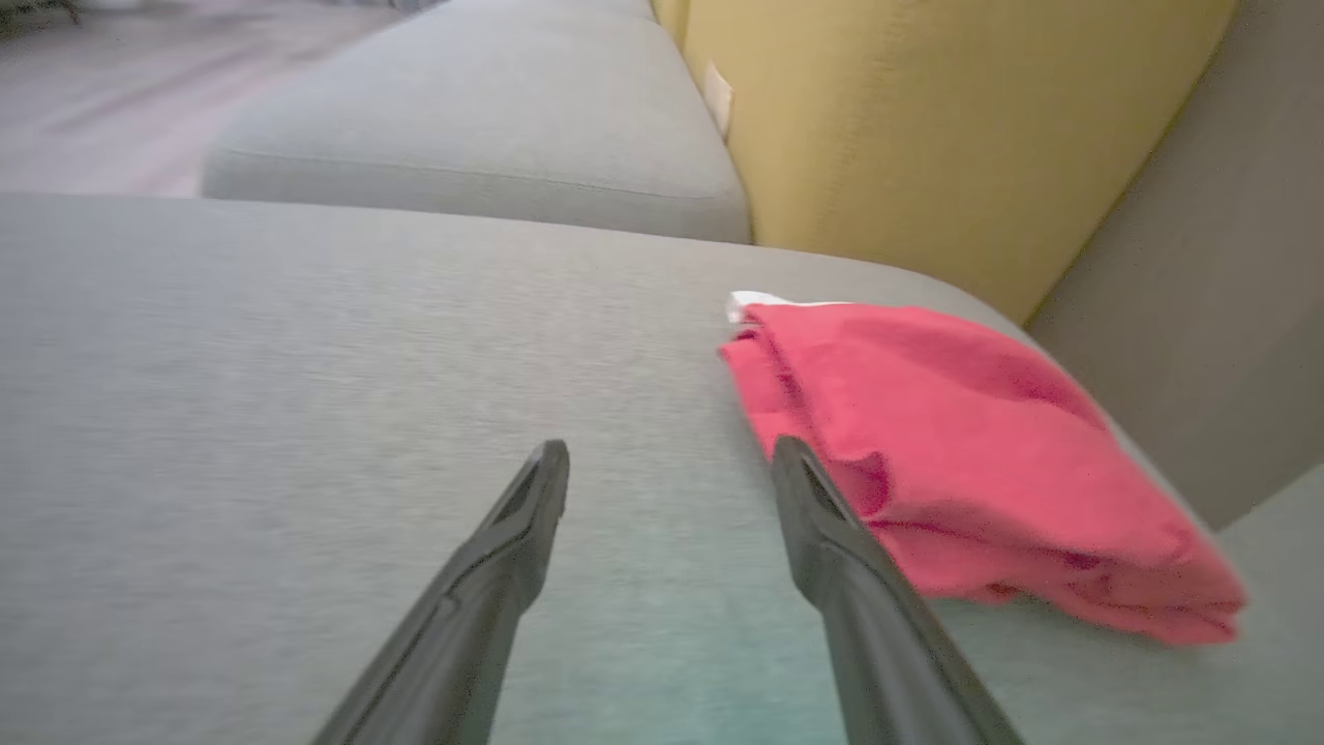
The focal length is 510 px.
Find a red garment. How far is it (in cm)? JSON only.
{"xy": [954, 430], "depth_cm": 15.8}
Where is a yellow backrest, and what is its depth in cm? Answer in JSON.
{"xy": [949, 122], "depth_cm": 40.4}
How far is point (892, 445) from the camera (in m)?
0.146
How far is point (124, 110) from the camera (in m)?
1.330
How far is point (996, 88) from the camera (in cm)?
38.7
